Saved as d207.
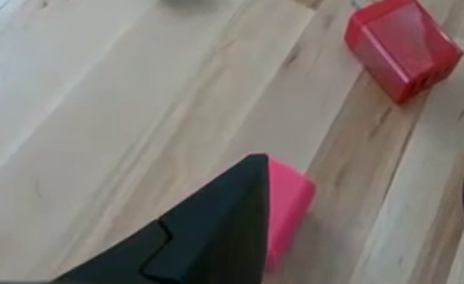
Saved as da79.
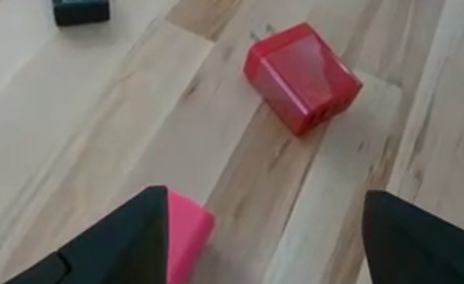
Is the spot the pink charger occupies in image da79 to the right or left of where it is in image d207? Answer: Left.
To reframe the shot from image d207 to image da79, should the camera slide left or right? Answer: Right.
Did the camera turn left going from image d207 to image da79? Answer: No.
